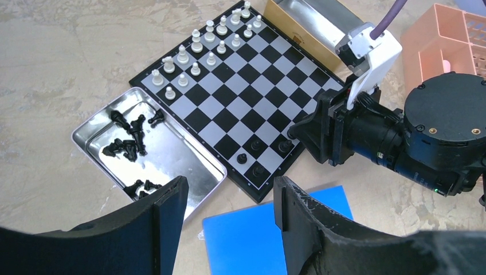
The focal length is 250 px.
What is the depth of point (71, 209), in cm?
33.5
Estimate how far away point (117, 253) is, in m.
0.064
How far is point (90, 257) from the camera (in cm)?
5.3
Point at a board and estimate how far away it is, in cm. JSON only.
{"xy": [252, 94], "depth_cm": 42.3}
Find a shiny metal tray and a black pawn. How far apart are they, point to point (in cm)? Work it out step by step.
Shiny metal tray: at (177, 157), depth ≈ 38.0 cm
Black pawn: at (159, 117), depth ≈ 38.5 cm
Difference in the image plane ≈ 6.9 cm
Depth difference = 38.5 - 38.0 = 0.5 cm
Distance = √(difference in the image plane² + depth difference²) = √(6.9² + 0.5²) = 6.9 cm
